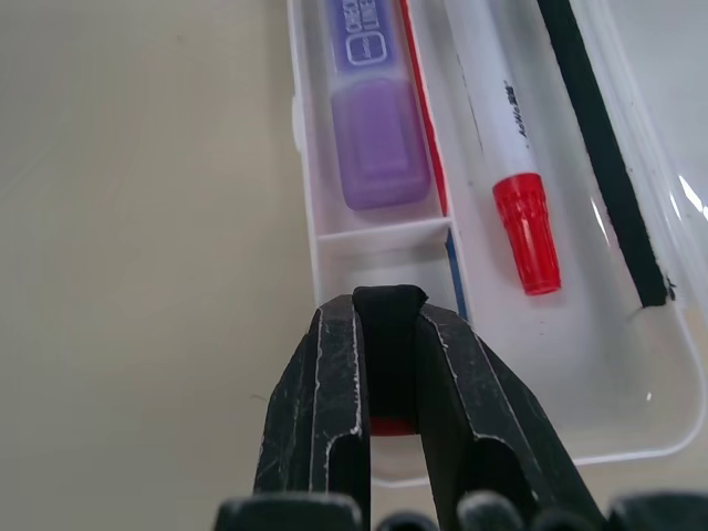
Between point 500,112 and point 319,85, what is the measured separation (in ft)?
0.19

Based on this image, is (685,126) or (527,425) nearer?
(527,425)

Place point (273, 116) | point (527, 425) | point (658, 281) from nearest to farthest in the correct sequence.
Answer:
point (527, 425) < point (658, 281) < point (273, 116)

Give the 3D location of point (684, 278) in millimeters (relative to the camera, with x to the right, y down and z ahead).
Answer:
(81, 3, 106)

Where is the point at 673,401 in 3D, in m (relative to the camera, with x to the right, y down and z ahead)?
(0.079, 0.033, 0.107)

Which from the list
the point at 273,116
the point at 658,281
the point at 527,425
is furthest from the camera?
the point at 273,116

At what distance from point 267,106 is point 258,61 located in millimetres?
19

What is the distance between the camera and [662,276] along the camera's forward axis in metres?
0.11

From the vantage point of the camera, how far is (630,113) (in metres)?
0.12

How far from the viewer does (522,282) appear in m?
0.12

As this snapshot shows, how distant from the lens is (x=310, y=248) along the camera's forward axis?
0.12 meters

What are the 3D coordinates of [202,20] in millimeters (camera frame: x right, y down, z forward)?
(-53, -89, 157)

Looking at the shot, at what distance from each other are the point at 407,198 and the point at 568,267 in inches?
1.87

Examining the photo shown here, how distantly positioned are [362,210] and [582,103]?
0.07 meters

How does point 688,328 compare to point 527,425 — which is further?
point 688,328

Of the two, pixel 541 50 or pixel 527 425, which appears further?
pixel 541 50

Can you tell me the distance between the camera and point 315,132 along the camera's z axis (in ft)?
0.46

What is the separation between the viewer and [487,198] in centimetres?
12.8

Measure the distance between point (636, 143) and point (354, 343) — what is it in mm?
97

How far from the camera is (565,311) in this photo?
117 millimetres

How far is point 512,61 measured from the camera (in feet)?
0.45

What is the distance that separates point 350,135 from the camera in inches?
4.98

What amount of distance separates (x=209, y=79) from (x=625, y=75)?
12.8cm
